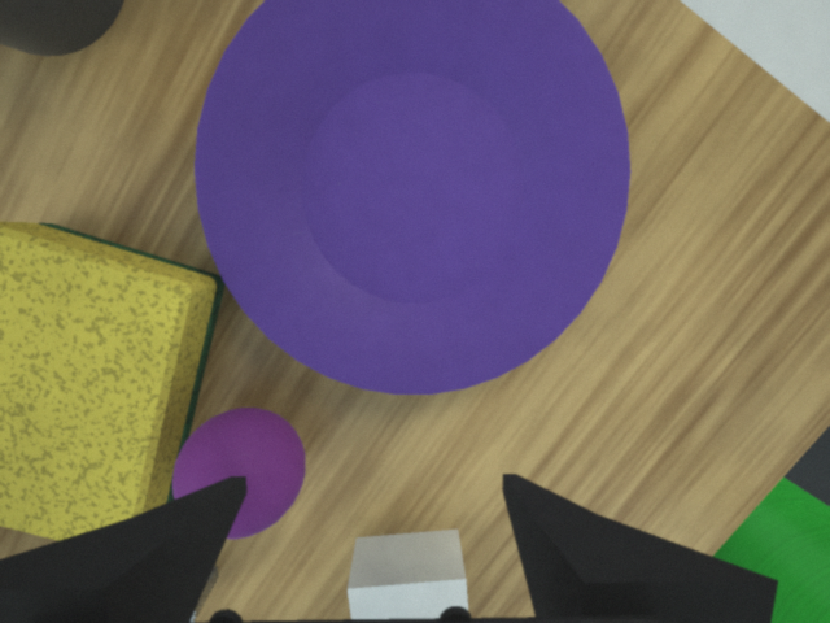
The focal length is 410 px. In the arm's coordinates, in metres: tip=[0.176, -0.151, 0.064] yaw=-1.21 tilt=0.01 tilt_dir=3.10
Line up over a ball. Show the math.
Ball: pixel (248, 456)
Where the gripper would land: (384, 420)
Gap right in the picture ≈ -0.040 m
Gap up in the picture ≈ 0.005 m, ignoring height (the point only appears below the landing spot because of the viewpoint)
Picture right, in the arm's axes = (cos(yaw), sin(yaw)) = (cos(-1.21), sin(-1.21)) = (0.353, -0.936)
Picture up, in the arm's axes = (-sin(yaw), cos(yaw)) = (0.936, 0.353)
Move = gap right · picture right + gap up · picture up = -0.040 · (0.353, -0.936) + 0.005 · (0.936, 0.353) = (-0.009, 0.039) m
New position = tip + move = (0.176, -0.151) + (-0.009, 0.039) = (0.167, -0.112) m
Distance to move = √((-0.009)² + 0.039²) = 0.040 m
Lined up before the move (within 0.02 m)? 0.040 ≥ 0.02, so no
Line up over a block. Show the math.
Block: pixel (406, 575)
Where the gripper would land: (384, 420)
Gap right in the picture ≈ 0.009 m
Gap up in the picture ≈ -0.052 m
Picture right, in the arm's axes = (cos(yaw), sin(yaw)) = (cos(-1.21), sin(-1.21)) = (0.353, -0.936)
Picture up, in the arm's axes = (-sin(yaw), cos(yaw)) = (0.936, 0.353)
Move = gap right · picture right + gap up · picture up = 0.009 · (0.353, -0.936) + (-0.052) · (0.936, 0.353) = (-0.045, -0.027) m
New position = tip + move = (0.176, -0.151) + (-0.045, -0.027) = (0.131, -0.178) m
Distance to move = √((-0.045)² + (-0.027)²) = 0.052 m
Lined up before the move (within 0.02 m)? 0.052 ≥ 0.02, so no
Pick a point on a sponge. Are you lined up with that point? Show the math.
Sponge: pixel (95, 377)
Where the gripper would land: (384, 420)
Gap right in the picture ≈ -0.091 m
Gap up in the picture ≈ 0.028 m
Picture right, in the arm's axes = (cos(yaw), sin(yaw)) = (cos(-1.21), sin(-1.21)) = (0.353, -0.936)
Picture up, in the arm's axes = (-sin(yaw), cos(yaw)) = (0.936, 0.353)
Move = gap right · picture right + gap up · picture up = -0.091 · (0.353, -0.936) + 0.028 · (0.936, 0.353) = (-0.006, 0.095) m
New position = tip + move = (0.176, -0.151) + (-0.006, 0.095) = (0.170, -0.056) m
Distance to move = √((-0.006)² + 0.095²) = 0.095 m
Lined up (within 0.02 m)? 0.095 ≥ 0.02, so no
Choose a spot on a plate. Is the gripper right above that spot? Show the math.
Plate: pixel (413, 183)
Where the gripper would land: (384, 420)
Gap right in the picture ≈ 0.012 m
Gap up in the picture ≈ 0.091 m
Picture right, in the arm's axes = (cos(yaw), sin(yaw)) = (cos(-1.21), sin(-1.21)) = (0.353, -0.936)
Picture up, in the arm's axes = (-sin(yaw), cos(yaw)) = (0.936, 0.353)
Move = gap right · picture right + gap up · picture up = 0.012 · (0.353, -0.936) + 0.091 · (0.936, 0.353) = (0.089, 0.021) m
New position = tip + move = (0.176, -0.151) + (0.089, 0.021) = (0.265, -0.130) m
Distance to move = √(0.089² + 0.021²) = 0.091 m
Lined up (within 0.02 m)? 0.091 ≥ 0.02, so no
